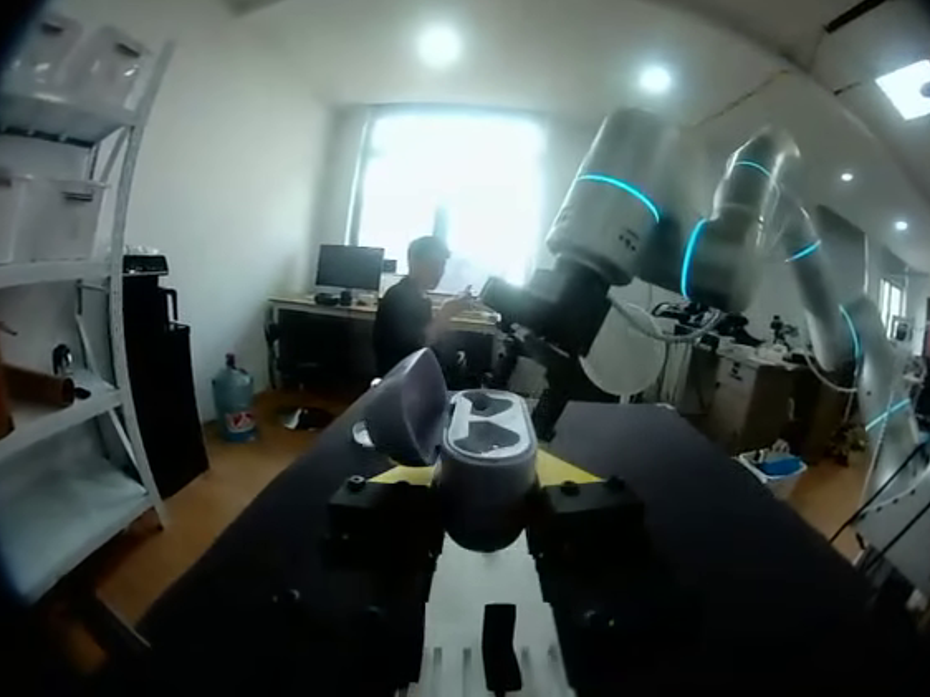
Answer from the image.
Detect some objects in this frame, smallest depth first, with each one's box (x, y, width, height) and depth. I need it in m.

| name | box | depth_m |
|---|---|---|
| blue water jug | [212, 354, 44, 88] | 1.462 |
| black computer monitor | [316, 245, 68, 46] | 2.621 |
| office desk | [270, 295, 230, 92] | 2.659 |

